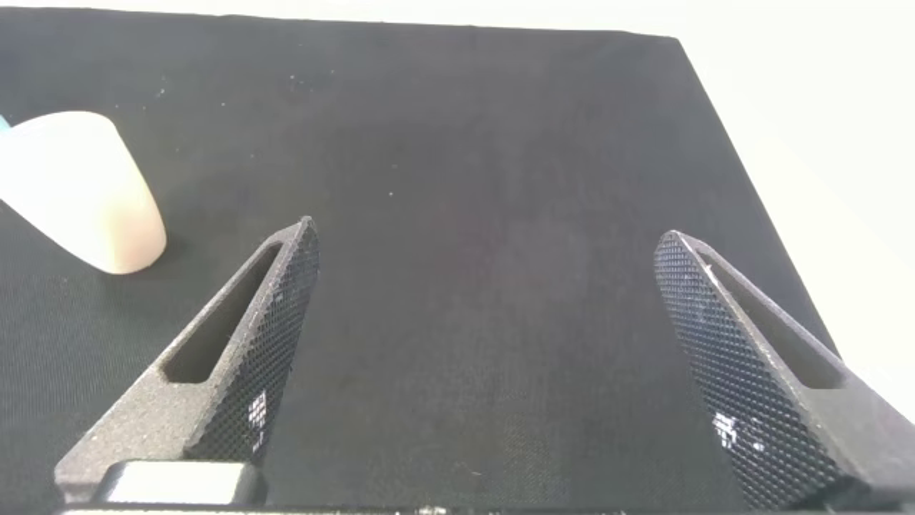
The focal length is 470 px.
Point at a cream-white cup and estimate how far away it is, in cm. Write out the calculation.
Location: (79, 186)
Opposite edges: (36, 117), (114, 273)
Size in the image = √((114 − 36)² + (273 − 117)²) = 174 px
Physical size ≈ 11.3 cm
Depth = focal length × physical size / size in the image = 470 × 11.3 / 174 = 30.5 cm
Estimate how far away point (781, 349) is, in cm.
9.3
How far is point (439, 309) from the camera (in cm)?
33.9
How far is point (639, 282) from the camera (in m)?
0.361
